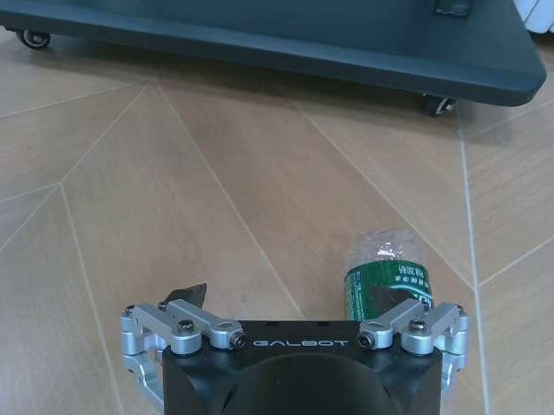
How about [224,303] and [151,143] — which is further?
[151,143]

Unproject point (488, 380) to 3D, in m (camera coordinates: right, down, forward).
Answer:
(0.156, 0.128, 0.253)

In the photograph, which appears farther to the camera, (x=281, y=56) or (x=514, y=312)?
(x=281, y=56)

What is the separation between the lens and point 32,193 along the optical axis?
338mm

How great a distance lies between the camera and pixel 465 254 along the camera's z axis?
318mm

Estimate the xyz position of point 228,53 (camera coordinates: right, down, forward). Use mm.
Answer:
(-53, -169, 381)

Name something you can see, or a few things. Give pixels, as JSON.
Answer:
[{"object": "bottle", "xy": [388, 275]}]

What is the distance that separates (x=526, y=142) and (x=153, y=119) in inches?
17.63

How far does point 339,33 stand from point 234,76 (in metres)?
0.158

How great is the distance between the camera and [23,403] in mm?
230

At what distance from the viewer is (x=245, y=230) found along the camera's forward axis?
0.323 meters

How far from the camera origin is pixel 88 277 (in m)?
0.287

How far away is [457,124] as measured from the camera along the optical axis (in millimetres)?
432

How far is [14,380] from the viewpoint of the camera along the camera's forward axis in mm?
238

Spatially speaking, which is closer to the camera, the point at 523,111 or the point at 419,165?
the point at 419,165

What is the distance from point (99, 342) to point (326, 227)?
0.692ft

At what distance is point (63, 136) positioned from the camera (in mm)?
390

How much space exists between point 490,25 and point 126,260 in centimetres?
47.3
